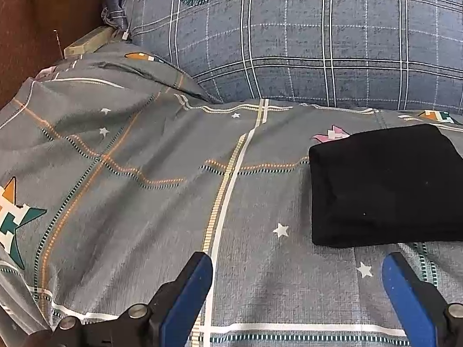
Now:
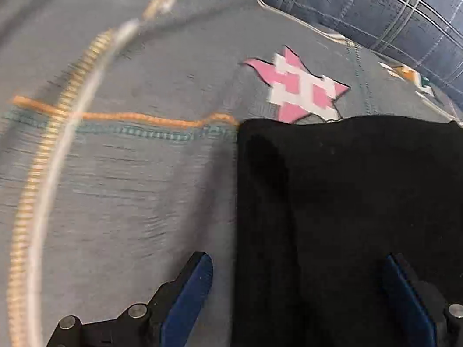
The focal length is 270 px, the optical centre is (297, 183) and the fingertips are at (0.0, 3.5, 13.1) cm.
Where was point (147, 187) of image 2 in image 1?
[274, 188]
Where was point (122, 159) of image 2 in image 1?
[261, 181]
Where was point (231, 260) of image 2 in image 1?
[310, 203]
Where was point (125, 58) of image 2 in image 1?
[253, 146]
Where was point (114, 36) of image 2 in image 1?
[245, 138]
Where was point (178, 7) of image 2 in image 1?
[270, 119]
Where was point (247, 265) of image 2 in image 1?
[314, 200]
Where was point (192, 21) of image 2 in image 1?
[280, 125]
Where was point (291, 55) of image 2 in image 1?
[337, 129]
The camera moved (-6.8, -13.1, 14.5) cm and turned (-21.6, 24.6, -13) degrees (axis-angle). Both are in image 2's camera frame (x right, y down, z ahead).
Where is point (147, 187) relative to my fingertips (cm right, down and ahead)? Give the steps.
Same point in image 1: (274, 188)
Lens distortion: significant, but it mostly cancels in the depth
With the camera's turn undone = (274, 188) rotated by (21.6, -24.6, 13) degrees = (150, 51)
Shift in y = 51 - 187 = -136 px
Pixels from centre = 51 - 183 = -132 px
Depth = (focal length * move down - pixels from centre * move ahead) / shift = (270 * (-13.1) - (-132) * 14.5) / (-136) = (-3537 - (-1914)) / (-136) = -1623 / (-136) = 11.9 cm
Right of the camera ~ -7.4 cm
Down from the camera ~ 0.2 cm
From the fingertips = (right, down, depth) - fingertips = (-7.4, 0.2, 11.9) - (0.0, 3.5, 13.1) = (-7.4, -3.3, -1.2) cm
Would the fingertips close on that exact spot? no
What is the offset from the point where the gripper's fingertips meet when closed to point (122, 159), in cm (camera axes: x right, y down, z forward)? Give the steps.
Same point in image 1: (261, 181)
Lens distortion: significant, but it mostly cancels in the depth
With the camera's turn undone = (261, 181) rotated by (21.6, -24.6, 13) degrees = (132, 36)
Shift in y = 36 - 159 = -123 px
Pixels from centre = 36 - 183 = -147 px
Depth = (focal length * move down - pixels from centre * move ahead) / shift = (270 * (-13.1) - (-147) * 14.5) / (-123) = (-3537 - (-2131.5)) / (-123) = -1405.5 / (-123) = 11.4 cm
Right of the camera ~ -8.7 cm
Down from the camera ~ -1.2 cm
From the fingertips = (right, down, depth) - fingertips = (-8.7, -1.2, 11.4) - (0.0, 3.5, 13.1) = (-8.7, -4.7, -1.7) cm
Would the fingertips close on that exact spot? no
